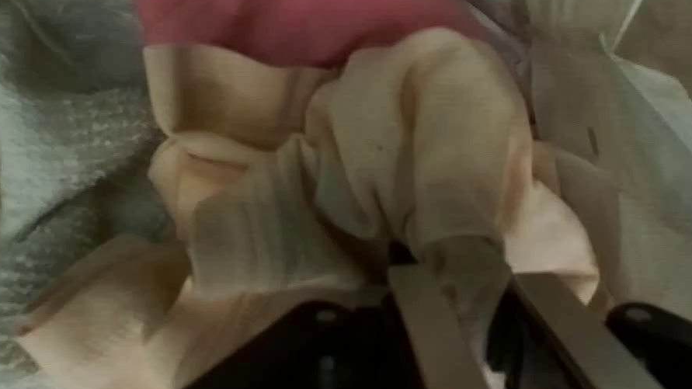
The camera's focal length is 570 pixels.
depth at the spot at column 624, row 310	4.9 in
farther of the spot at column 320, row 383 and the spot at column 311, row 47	the spot at column 311, row 47
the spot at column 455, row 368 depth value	3.8 in
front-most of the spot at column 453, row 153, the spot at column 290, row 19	the spot at column 453, row 153
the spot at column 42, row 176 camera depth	6.6 in
